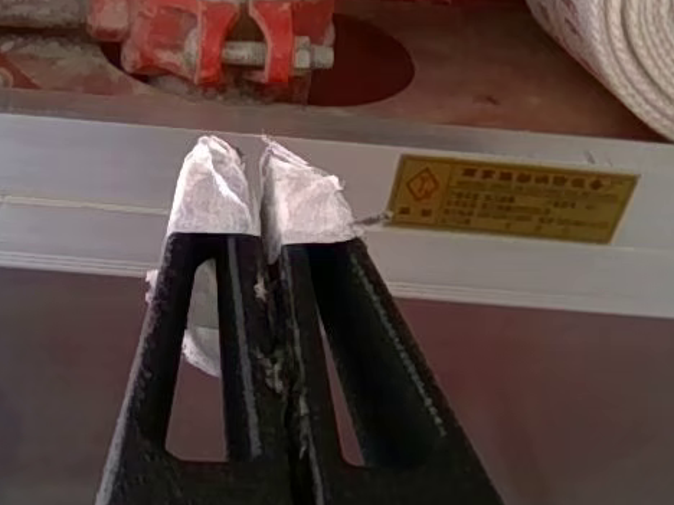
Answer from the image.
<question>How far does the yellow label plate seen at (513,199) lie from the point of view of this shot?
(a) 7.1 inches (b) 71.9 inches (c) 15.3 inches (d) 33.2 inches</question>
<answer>c</answer>
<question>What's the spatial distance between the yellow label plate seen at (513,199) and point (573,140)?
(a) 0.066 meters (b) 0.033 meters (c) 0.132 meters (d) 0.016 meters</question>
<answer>b</answer>
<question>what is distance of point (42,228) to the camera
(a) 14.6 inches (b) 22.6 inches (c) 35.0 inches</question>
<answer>a</answer>
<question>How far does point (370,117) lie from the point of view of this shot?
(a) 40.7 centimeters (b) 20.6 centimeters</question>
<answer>a</answer>
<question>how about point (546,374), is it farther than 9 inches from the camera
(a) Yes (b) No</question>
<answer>a</answer>
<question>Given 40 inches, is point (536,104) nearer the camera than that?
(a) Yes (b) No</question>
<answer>a</answer>
